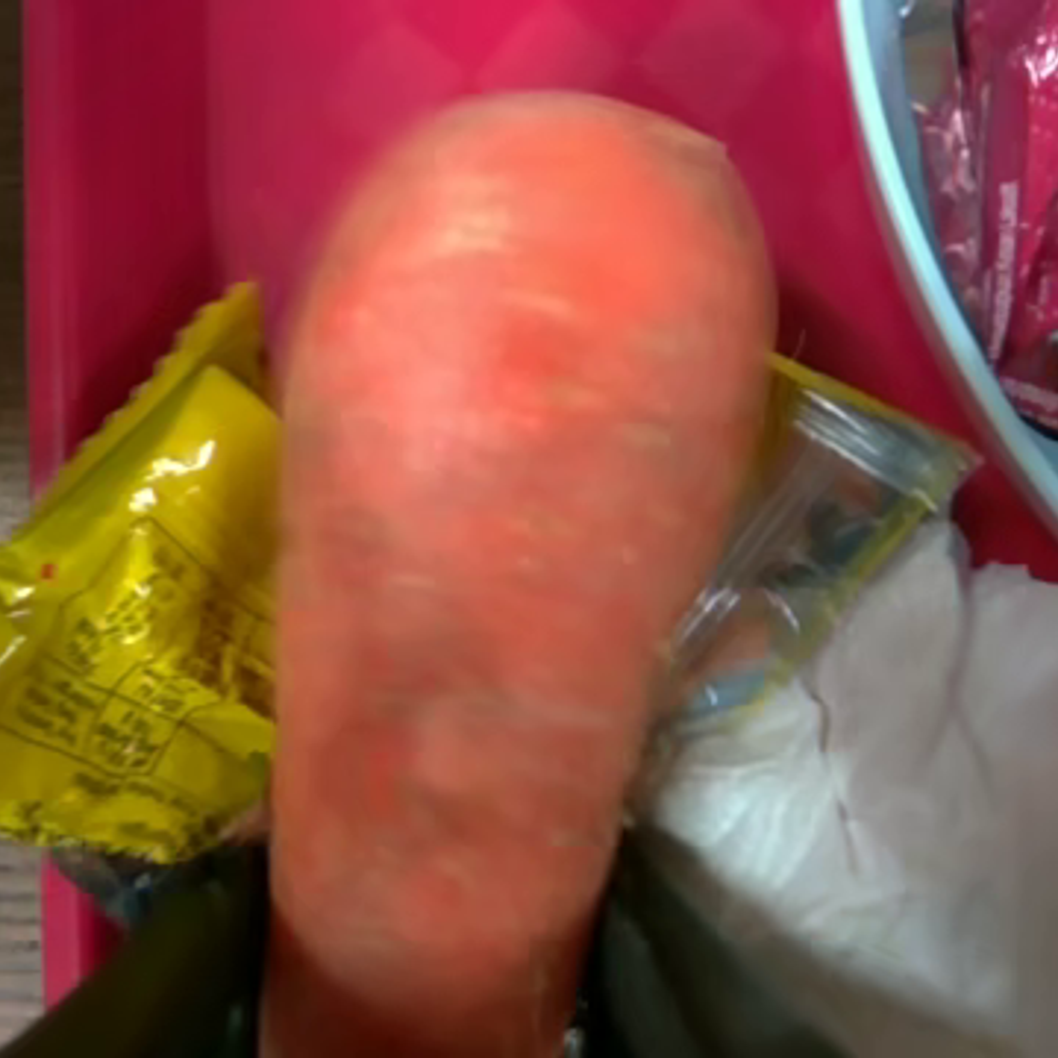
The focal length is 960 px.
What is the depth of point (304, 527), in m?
0.08
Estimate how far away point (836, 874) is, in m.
0.08
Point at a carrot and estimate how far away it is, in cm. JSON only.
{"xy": [536, 321], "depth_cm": 6.7}
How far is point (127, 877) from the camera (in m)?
0.08
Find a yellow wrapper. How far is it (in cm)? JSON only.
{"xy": [33, 689], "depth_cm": 8.1}
